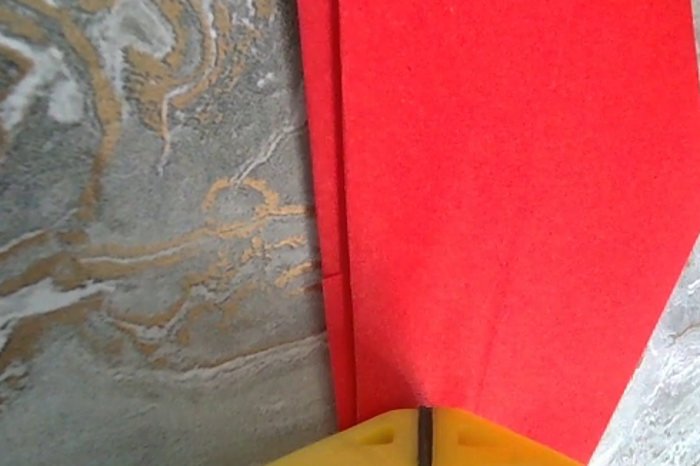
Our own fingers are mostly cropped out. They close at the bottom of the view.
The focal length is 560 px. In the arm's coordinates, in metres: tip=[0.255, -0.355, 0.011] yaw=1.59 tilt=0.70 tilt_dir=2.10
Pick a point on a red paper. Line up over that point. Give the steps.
Red paper: pixel (526, 167)
Going straight down, the gripper lands at: (413, 437)
Offset right in the picture: about 0.023 m
Offset up in the picture: about 0.046 m
Picture right, in the arm's axes = (cos(yaw), sin(yaw)) = (cos(1.59), sin(1.59)) = (-0.019, 1.000)
Picture up, in the arm's axes = (-sin(yaw), cos(yaw)) = (-1.000, -0.019)
Move = offset right * picture right + offset up * picture up = 0.023 * (-0.019, 1.000) + 0.046 * (-1.000, -0.019) = (-0.046, 0.022) m
Goal = tip + move = (0.255, -0.355) + (-0.046, 0.022) = (0.209, -0.333) m
Distance to move = sqrt((-0.046)^2 + 0.022^2) = 0.051 m
Lined up already (within 0.02 m)? 0.051 >= 0.02, so no
